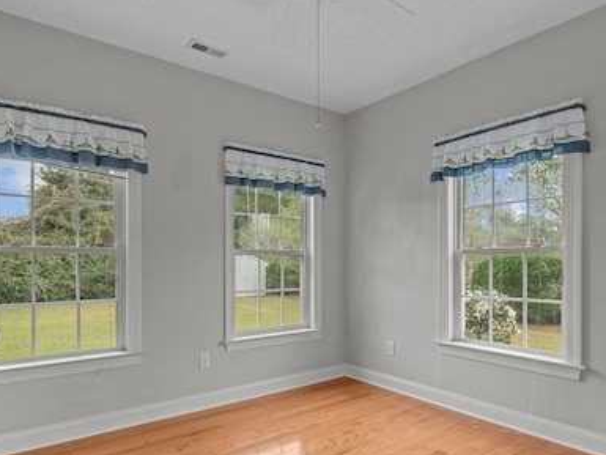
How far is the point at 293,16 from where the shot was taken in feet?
8.63

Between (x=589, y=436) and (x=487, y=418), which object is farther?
(x=487, y=418)

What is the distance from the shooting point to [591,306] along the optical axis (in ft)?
8.75

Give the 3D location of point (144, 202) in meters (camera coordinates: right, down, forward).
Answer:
(-1.16, -0.17, 3.32)

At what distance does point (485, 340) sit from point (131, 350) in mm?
2682

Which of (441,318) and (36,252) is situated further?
(441,318)

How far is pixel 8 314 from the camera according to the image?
2.84 meters

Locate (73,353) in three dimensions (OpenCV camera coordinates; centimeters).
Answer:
(-157, 87, 302)

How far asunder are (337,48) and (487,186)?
1.53 m

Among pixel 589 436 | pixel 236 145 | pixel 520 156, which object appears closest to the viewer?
pixel 589 436

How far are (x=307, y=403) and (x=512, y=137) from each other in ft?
8.38

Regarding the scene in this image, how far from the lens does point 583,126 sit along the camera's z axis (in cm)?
275

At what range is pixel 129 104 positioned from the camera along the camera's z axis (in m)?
3.34

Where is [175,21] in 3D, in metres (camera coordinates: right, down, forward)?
(-0.82, -1.32, 3.04)

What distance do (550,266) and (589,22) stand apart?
1544 mm

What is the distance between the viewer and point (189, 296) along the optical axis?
3.48 m

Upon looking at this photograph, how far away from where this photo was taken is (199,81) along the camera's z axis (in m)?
3.69

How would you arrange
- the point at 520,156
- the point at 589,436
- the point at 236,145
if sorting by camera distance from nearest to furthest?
the point at 589,436 → the point at 520,156 → the point at 236,145

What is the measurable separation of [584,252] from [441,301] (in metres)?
1.14

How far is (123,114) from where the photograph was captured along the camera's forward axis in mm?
3305

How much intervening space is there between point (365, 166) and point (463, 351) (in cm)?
197

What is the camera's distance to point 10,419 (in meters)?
2.71
